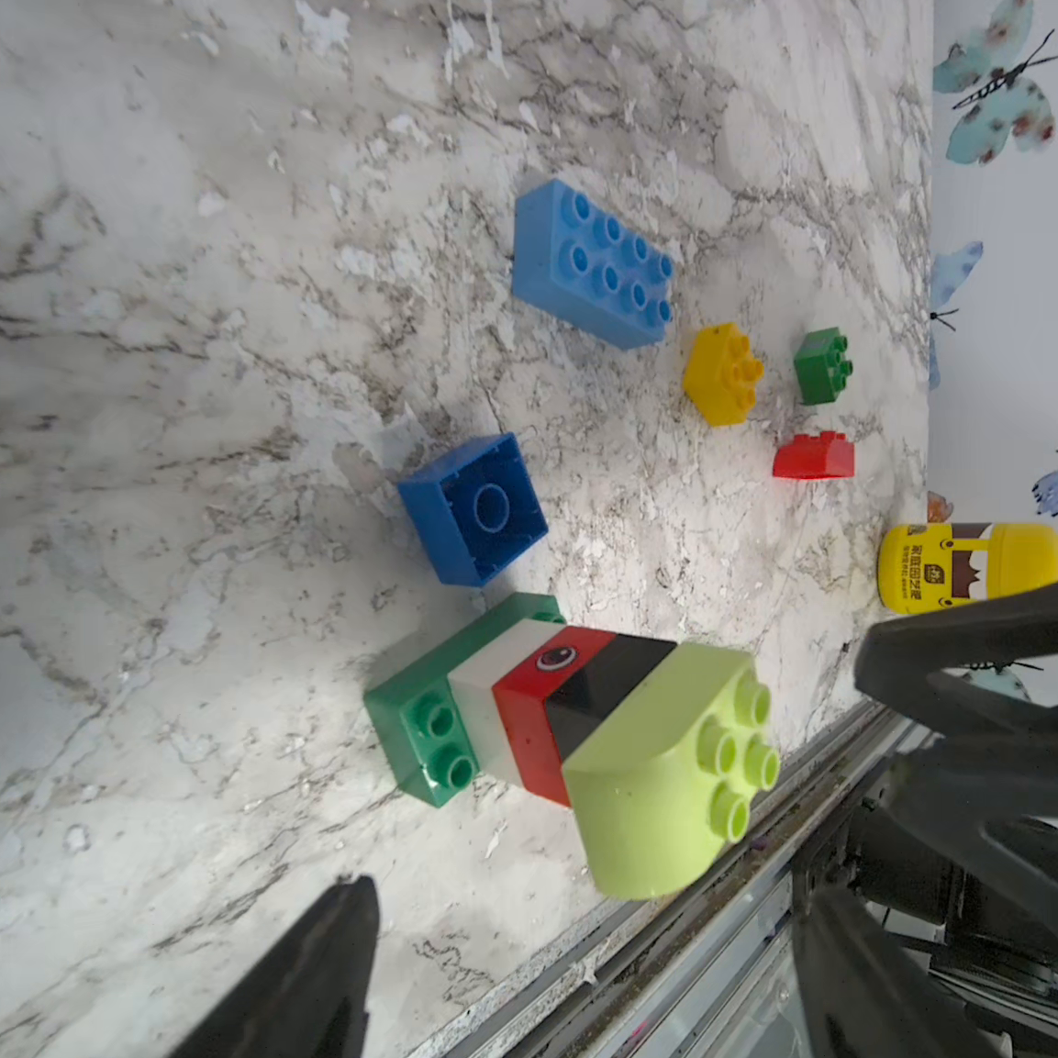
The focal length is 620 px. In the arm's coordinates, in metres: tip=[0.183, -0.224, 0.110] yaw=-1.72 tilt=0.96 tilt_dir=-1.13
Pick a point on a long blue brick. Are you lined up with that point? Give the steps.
Long blue brick: at (592, 262)
Going straight down, the gripper lands at: (284, 771)
Error right in the image ≈ 0.094 m
Error up in the image ≈ 0.148 m
Image right, in the arm's axes = (cos(yaw), sin(yaw)) = (cos(-1.72), sin(-1.72)) = (-0.149, -0.989)
Image up, in the arm's axes = (-sin(yaw), cos(yaw)) = (0.989, -0.149)
Move = error right * image right + error up * image up = 0.094 * (-0.149, -0.989) + 0.148 * (0.989, -0.149) = (0.132, -0.115) m
Target = tip + move = (0.183, -0.224) + (0.132, -0.115) = (0.315, -0.339) m
Distance to move = sqrt(0.132^2 + (-0.115)^2) = 0.175 m
Lined up (within 0.02 m)? 0.175 >= 0.02, so no
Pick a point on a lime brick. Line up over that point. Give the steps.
Lime brick: at (655, 772)
Going straight down, the gripper lands at: (284, 771)
Error right in the image ≈ 0.025 m
Error up in the image ≈ 0.013 m
Image right, in the arm's axes = (cos(yaw), sin(yaw)) = (cos(-1.72), sin(-1.72)) = (-0.149, -0.989)
Image up, in the arm's axes = (-sin(yaw), cos(yaw)) = (0.989, -0.149)
Move = error right * image right + error up * image up = 0.025 * (-0.149, -0.989) + 0.013 * (0.989, -0.149) = (0.009, -0.027) m
Target = tip + move = (0.183, -0.224) + (0.009, -0.027) = (0.192, -0.251) m
Distance to move = sqrt(0.009^2 + (-0.027)^2) = 0.028 m
Already lined up (within 0.02 m)? 0.028 >= 0.02, so no
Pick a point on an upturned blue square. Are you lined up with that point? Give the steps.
Upturned blue square: at (472, 510)
Going straight down, the gripper lands at: (284, 771)
Error right in the image ≈ 0.042 m
Error up in the image ≈ 0.064 m
Image right, in the arm's axes = (cos(yaw), sin(yaw)) = (cos(-1.72), sin(-1.72)) = (-0.149, -0.989)
Image up, in the arm's axes = (-sin(yaw), cos(yaw)) = (0.989, -0.149)
Move = error right * image right + error up * image up = 0.042 * (-0.149, -0.989) + 0.064 * (0.989, -0.149) = (0.057, -0.051) m
Target = tip + move = (0.183, -0.224) + (0.057, -0.051) = (0.240, -0.275) m
Distance to move = sqrt(0.057^2 + (-0.051)^2) = 0.076 m
Lined up (within 0.02 m)? 0.076 >= 0.02, so no
